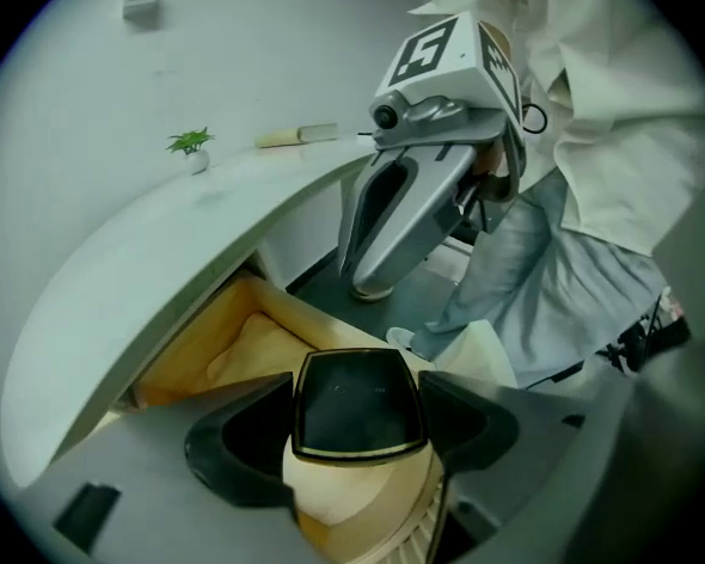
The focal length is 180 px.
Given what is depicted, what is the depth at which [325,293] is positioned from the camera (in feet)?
3.609

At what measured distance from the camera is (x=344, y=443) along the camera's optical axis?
0.073 m

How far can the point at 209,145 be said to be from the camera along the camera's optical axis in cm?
39.5

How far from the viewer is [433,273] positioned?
119.4 centimetres

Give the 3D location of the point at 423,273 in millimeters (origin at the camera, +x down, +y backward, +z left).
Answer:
(-62, -1189, -490)

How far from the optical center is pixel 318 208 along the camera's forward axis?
1044 mm

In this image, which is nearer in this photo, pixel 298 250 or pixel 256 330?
pixel 256 330

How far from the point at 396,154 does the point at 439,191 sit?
0.055 m

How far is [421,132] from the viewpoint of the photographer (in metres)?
0.084

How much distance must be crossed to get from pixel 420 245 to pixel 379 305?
96.8 cm

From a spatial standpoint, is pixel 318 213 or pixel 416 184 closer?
pixel 416 184

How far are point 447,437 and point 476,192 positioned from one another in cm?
12.7

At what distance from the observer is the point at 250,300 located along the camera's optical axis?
0.260 meters

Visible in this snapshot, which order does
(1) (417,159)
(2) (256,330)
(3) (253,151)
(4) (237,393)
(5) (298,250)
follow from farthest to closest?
(5) (298,250)
(3) (253,151)
(2) (256,330)
(1) (417,159)
(4) (237,393)

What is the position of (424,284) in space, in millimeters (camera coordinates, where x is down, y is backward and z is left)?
(19, -1123, -471)

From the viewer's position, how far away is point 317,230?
1.104 metres

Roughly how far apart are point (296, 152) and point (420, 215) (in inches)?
13.04

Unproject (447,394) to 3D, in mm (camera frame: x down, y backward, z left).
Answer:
(54, -71, -45)

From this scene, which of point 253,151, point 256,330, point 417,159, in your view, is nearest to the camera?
point 417,159

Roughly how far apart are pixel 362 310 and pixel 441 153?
97.0 cm

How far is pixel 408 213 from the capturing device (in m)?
0.081

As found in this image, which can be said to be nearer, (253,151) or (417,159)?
(417,159)

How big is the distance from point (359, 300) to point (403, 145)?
0.983 metres
